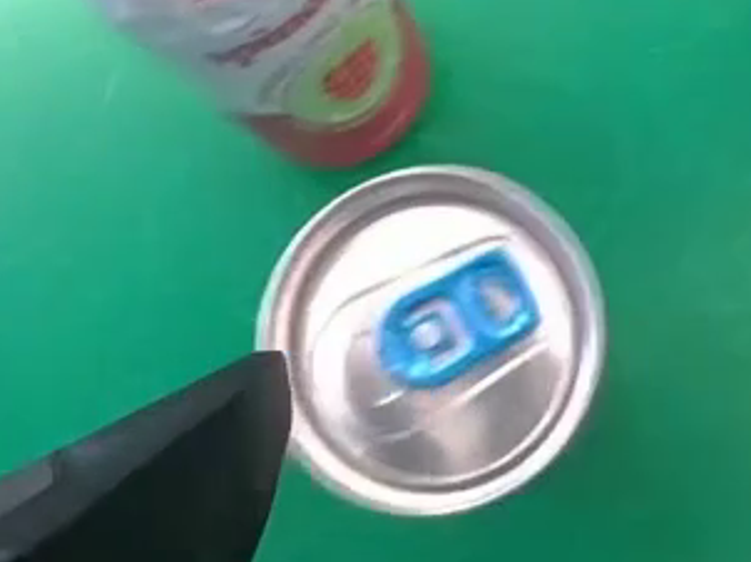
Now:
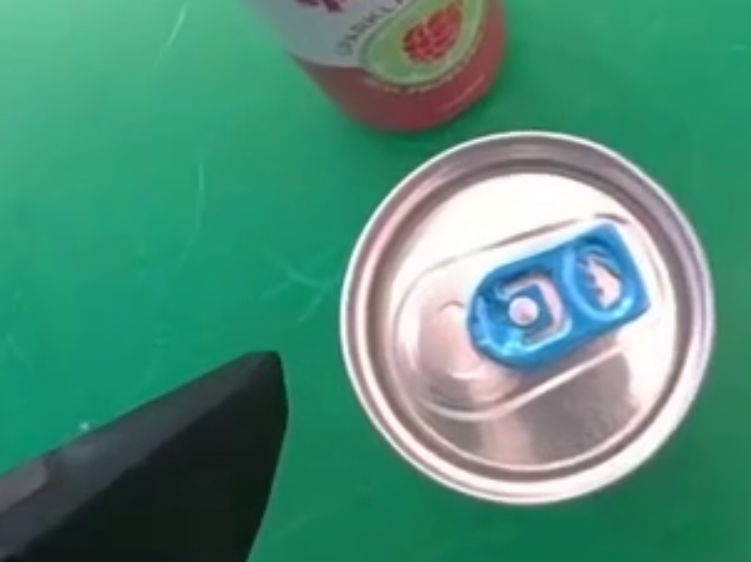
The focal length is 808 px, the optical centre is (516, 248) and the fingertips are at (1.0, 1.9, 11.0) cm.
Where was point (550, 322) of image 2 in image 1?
[453, 343]
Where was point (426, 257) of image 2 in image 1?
[335, 295]
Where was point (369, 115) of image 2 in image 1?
[301, 156]
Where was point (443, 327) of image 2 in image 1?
[356, 357]
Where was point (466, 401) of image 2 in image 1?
[381, 420]
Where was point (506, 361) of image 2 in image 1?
[415, 383]
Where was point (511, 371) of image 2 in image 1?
[421, 392]
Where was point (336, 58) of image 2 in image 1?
[258, 107]
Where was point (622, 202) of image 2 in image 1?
[507, 224]
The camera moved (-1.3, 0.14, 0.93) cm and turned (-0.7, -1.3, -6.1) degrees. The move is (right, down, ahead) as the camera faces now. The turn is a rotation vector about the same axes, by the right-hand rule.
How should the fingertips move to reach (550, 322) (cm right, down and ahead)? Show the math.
Match in image 1: (453, 343)
Lens distortion: small
Corrected for the turn = (453, 343) rotated by (0.7, 1.3, 6.1) degrees = (462, 327)
Parallax in x = 462 - 550 = -88 px
Pixels from centre = 462 - 516 = -54 px
Depth = (focal length * move right - pixels from centre * move ahead) / parallax = (808 * (-1.3) - (-54) * 0.93) / (-88) = (-1050.4 - (-50.22)) / (-88) = -1000.18 / (-88) = 11.4 cm
Right of the camera = (x - centre x) * depth / focal length = (550 - 516) * 11.4 / 808 = 0.5 cm
Down from the camera = (y - centre y) * depth / focal length = (322 - 248) * 11.4 / 808 = 1.0 cm
Offset = (right, down, depth) - fingertips = (0.5, 1.0, 11.4) - (1.0, 1.9, 11.0) = (-0.5, -0.9, 0.4) cm
Between the fingers? maybe
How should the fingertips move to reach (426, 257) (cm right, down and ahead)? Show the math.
Match in image 1: (335, 295)
Lens distortion: small
Corrected for the turn = (335, 295) rotated by (0.7, 1.3, 6.1) degrees = (351, 266)
Parallax in x = 351 - 426 = -75 px
Pixels from centre = 351 - 516 = -165 px
Depth = (focal length * move right - pixels from centre * move ahead) / parallax = (808 * (-1.3) - (-165) * 0.93) / (-75) = (-1050.4 - (-153.45)) / (-75) = -896.95 / (-75) = 12.0 cm
Right of the camera = (x - centre x) * depth / focal length = (426 - 516) * 12.0 / 808 = -1.3 cm
Down from the camera = (y - centre y) * depth / focal length = (257 - 248) * 12.0 / 808 = 0.1 cm
Offset = (right, down, depth) - fingertips = (-1.3, 0.1, 12.0) - (1.0, 1.9, 11.0) = (-2.3, -1.8, 1.0) cm
Between the fingers? no
